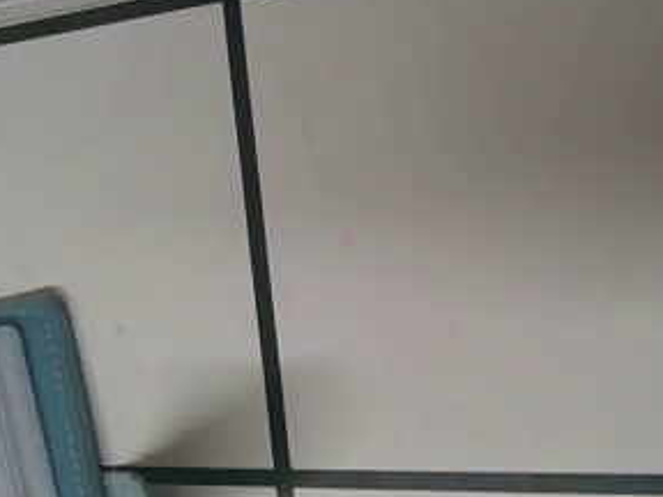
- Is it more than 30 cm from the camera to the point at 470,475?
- no
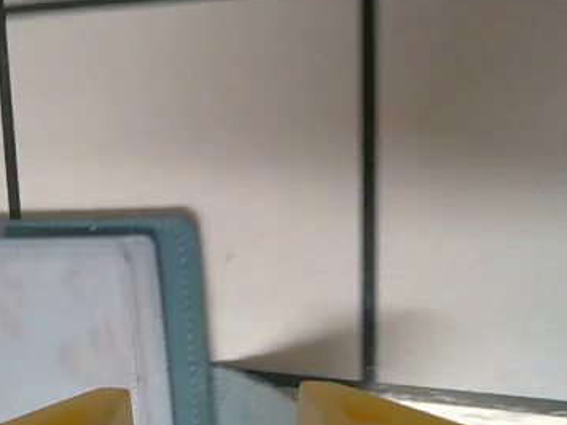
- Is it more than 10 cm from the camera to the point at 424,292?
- yes
